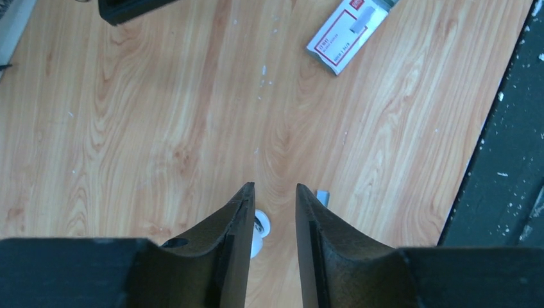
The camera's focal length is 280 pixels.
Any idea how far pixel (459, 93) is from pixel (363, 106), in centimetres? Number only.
8.7
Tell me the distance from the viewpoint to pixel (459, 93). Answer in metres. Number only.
0.252
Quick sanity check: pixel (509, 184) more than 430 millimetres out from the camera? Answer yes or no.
no
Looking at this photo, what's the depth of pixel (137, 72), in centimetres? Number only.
28.7
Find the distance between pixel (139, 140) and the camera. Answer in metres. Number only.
0.297
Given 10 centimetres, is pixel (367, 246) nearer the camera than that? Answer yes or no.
yes
